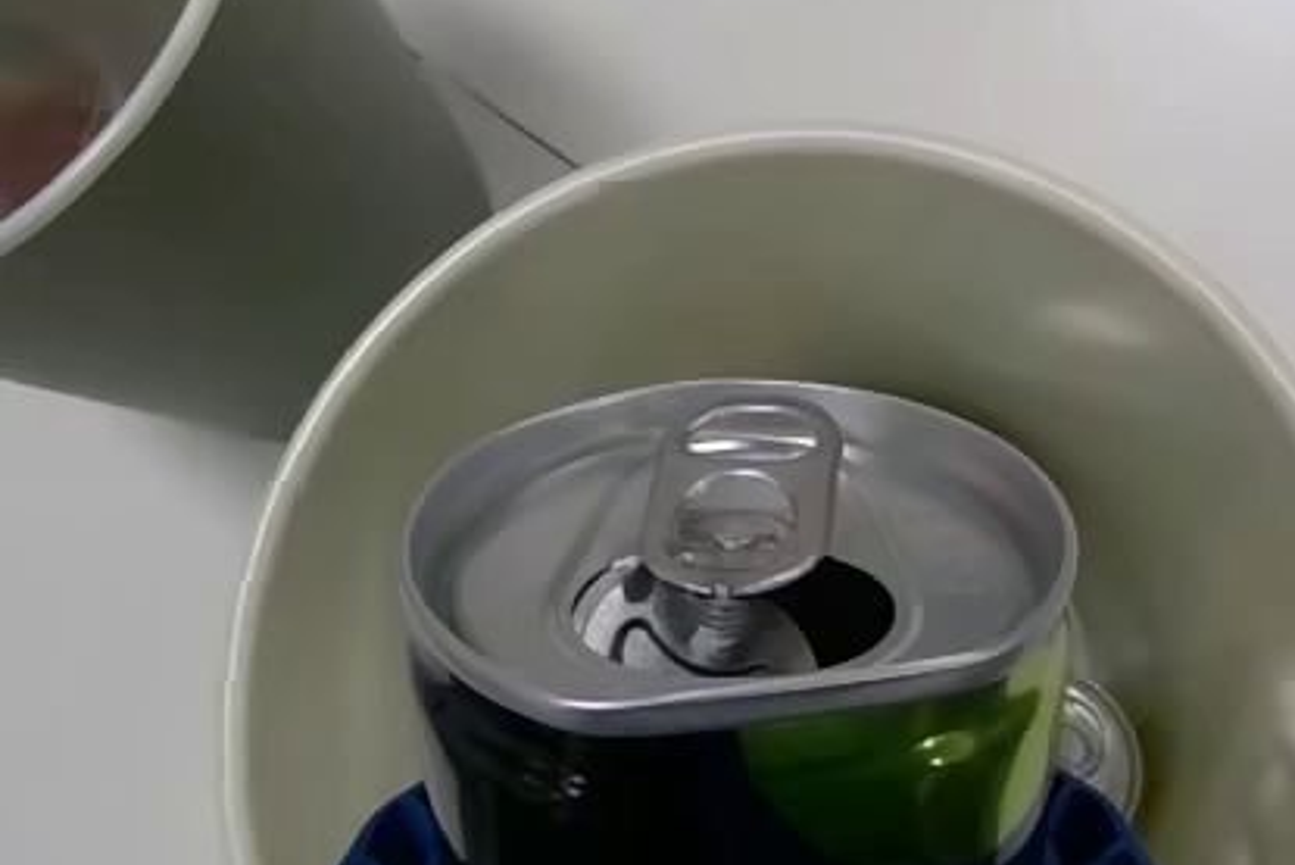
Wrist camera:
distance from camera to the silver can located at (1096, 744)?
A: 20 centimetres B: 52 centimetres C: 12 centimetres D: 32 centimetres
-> D
